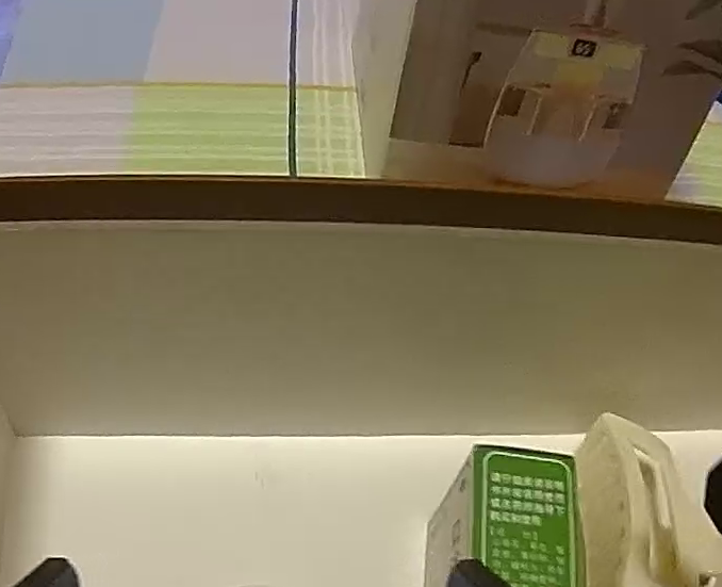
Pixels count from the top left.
[INFO] farther item, the point at [650, 514] vs the point at [426, 85]: point at [426, 85]
[INFO] Euclidean distance the point at [522, 346] to the point at [650, 514] (centimeters): 6.4
[INFO] 3D dist the point at [524, 343] to the point at [379, 30] (centimeters): 16.5
[INFO] closest to lens, the point at [148, 411] or the point at [542, 566]: point at [542, 566]
[INFO] true distance the point at [426, 85] to the point at [148, 411] (centimeters): 15.6
[INFO] camera range to the point at [379, 30] (centimeters): 32.8
[INFO] the point at [522, 346] distance from viewpoint (centimeters): 23.1
